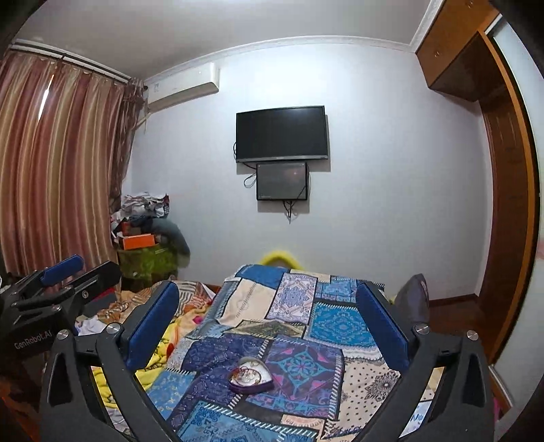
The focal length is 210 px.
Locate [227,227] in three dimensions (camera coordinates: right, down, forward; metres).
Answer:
(-0.327, 0.022, 1.810)

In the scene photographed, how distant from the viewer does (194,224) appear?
1887 mm

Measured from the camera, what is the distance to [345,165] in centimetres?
150.4

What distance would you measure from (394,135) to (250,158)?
1.215 m

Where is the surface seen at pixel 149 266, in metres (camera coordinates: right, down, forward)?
(-0.977, 0.353, 1.553)

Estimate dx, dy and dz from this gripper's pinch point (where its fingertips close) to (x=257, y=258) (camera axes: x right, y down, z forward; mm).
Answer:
(-64, 248, 1648)

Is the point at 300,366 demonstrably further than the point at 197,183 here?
No

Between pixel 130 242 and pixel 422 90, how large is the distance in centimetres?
289.3

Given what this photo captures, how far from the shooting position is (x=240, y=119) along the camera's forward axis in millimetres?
1594

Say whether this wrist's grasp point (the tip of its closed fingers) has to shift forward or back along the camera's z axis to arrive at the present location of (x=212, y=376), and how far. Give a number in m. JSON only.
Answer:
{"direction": "forward", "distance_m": 0.268}

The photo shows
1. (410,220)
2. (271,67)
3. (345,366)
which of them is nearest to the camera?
(345,366)

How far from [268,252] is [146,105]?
7.155ft

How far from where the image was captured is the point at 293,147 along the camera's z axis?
5.000ft

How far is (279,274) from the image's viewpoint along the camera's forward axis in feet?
3.331

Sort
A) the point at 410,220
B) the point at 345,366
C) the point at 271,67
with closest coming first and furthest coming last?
the point at 345,366
the point at 410,220
the point at 271,67

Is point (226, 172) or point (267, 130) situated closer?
point (267, 130)

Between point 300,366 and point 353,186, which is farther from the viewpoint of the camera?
point 353,186

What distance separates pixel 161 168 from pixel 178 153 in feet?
0.840

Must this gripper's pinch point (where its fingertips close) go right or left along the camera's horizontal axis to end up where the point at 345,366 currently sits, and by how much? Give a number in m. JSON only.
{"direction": "right", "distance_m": 0.197}

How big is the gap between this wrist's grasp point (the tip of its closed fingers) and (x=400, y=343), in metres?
0.087

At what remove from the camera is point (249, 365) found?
425 millimetres

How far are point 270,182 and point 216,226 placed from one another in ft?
2.077

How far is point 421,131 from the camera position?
1.284m

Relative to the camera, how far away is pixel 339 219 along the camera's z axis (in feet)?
5.143

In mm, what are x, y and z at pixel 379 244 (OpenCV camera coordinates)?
(916, 159, 1503)

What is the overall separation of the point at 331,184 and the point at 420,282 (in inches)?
43.29

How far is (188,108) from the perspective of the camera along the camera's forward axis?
5.848 ft
